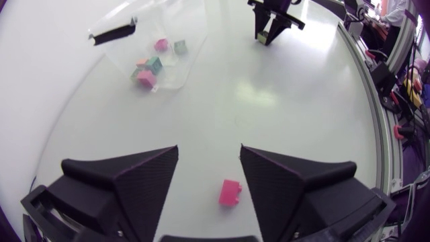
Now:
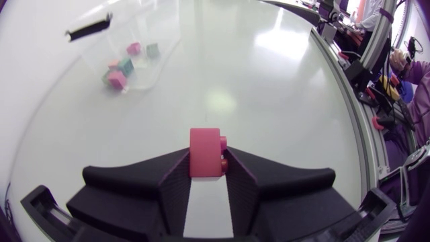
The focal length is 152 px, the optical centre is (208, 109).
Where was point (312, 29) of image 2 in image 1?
[339, 23]
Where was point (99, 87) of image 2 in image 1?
[127, 85]
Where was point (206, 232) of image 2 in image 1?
[228, 226]
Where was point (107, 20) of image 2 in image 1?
[132, 25]
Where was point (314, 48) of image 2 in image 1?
[341, 43]
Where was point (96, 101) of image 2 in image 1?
[126, 99]
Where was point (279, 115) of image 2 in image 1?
[305, 115]
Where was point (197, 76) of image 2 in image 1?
[226, 73]
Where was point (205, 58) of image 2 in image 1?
[233, 54]
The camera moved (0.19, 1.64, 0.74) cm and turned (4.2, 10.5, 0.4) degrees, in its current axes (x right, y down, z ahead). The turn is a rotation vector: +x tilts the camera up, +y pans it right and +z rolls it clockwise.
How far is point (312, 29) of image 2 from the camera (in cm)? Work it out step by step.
Same point in image 1: (339, 23)
Lens distortion: too large to triangulate
Estimated depth ≈ 48.2 cm
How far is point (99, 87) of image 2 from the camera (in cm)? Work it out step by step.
Same point in image 1: (127, 85)
Lens distortion: too large to triangulate
Estimated depth ≈ 30.1 cm
